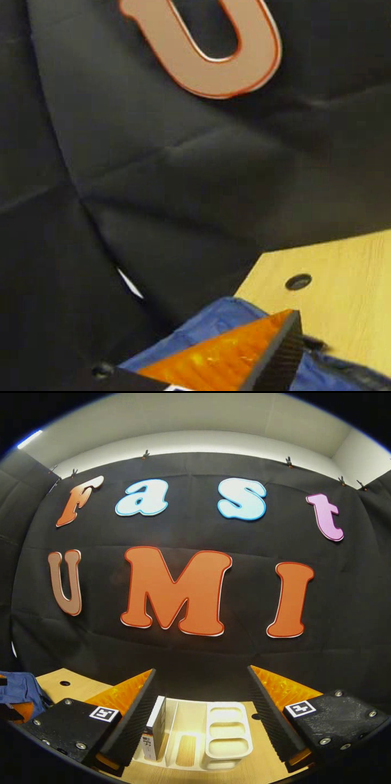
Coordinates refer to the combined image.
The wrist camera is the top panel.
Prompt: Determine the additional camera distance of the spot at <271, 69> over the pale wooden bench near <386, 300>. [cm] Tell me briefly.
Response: Around 11.8 cm deeper.

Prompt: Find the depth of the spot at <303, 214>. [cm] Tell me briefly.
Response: Around 71.6 cm.

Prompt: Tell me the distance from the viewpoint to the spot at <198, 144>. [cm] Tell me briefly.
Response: Maybe 72.1 cm.

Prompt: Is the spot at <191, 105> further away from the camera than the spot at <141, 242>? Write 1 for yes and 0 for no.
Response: 0

